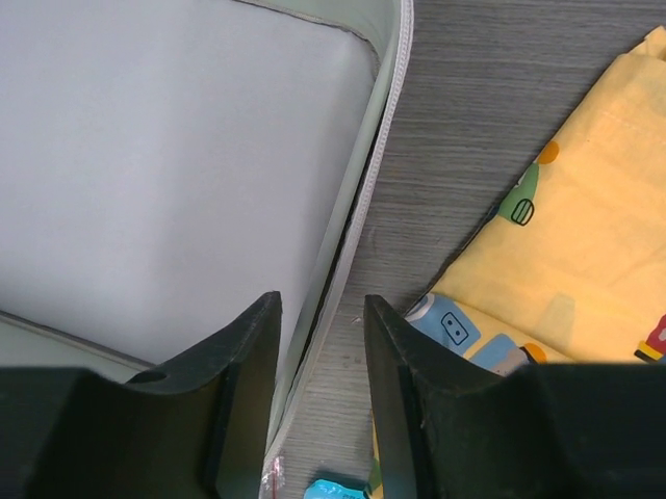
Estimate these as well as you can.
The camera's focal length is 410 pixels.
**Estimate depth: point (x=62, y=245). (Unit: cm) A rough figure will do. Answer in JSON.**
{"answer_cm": 23}

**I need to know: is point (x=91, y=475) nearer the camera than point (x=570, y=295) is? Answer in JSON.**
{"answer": true}

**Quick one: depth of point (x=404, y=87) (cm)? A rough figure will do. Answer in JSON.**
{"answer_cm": 21}

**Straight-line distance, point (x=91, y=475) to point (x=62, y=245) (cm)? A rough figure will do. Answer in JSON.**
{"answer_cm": 23}

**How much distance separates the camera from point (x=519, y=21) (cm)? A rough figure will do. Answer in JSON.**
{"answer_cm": 21}

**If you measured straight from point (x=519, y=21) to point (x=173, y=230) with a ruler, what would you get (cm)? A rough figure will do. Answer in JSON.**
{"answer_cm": 21}

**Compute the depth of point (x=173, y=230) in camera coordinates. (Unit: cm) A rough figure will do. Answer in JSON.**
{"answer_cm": 23}

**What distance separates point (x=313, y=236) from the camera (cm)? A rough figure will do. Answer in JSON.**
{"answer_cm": 22}

